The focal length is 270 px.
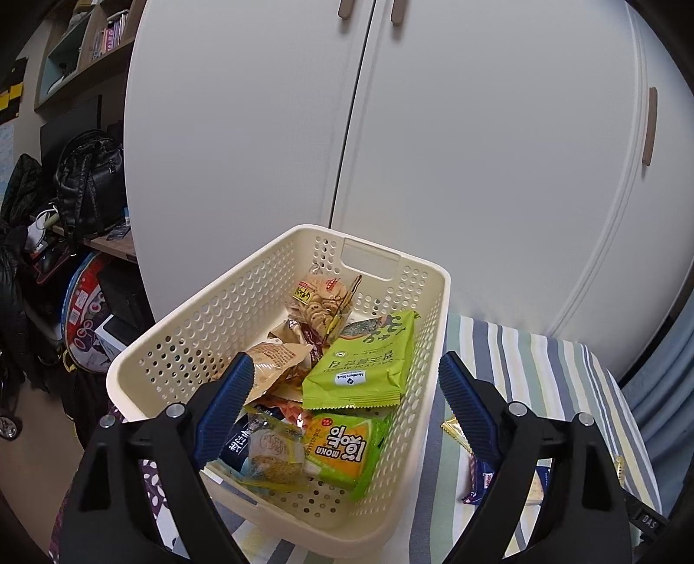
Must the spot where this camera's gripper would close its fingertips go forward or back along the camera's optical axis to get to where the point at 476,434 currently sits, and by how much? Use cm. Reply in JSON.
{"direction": "back", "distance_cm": 6.2}

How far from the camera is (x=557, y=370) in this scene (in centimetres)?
32.4

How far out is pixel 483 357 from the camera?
0.333m

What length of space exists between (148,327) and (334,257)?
0.631 meters

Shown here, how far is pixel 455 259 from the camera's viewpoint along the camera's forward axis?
1.171 feet

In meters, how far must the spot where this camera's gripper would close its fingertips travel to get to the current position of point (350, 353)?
0.120

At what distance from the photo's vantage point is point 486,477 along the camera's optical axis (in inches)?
6.76

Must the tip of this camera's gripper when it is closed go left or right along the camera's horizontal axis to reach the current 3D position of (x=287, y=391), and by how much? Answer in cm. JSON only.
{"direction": "left", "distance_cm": 4.9}

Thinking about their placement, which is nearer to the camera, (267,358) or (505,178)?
(267,358)

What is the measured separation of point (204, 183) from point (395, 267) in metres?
0.321

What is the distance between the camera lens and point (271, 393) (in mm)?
214

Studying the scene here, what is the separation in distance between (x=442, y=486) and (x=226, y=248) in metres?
0.451

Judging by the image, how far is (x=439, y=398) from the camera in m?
0.270

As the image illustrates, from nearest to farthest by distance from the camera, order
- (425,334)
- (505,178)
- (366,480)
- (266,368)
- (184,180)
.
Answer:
(366,480) < (266,368) < (425,334) < (505,178) < (184,180)

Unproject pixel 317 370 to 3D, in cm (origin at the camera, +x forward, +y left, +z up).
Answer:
(22.4, 2.3, -7.4)

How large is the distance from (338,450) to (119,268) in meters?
0.802

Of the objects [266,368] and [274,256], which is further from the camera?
[274,256]

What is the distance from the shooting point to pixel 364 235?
366mm

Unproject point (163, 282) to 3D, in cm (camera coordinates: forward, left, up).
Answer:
(50.5, 40.7, 0.6)

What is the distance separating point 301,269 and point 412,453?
272mm

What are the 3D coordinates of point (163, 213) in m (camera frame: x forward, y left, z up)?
(0.406, 0.339, 0.135)

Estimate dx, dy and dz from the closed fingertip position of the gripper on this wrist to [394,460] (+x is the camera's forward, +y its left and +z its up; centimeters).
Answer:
(0.3, -3.1, -7.0)

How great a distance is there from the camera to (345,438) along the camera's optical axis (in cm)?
18.1

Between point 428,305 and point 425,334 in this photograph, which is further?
point 428,305

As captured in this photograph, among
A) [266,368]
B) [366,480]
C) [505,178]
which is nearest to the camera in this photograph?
[366,480]

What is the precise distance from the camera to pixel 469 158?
280mm

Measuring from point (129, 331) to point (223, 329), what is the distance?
0.663 meters
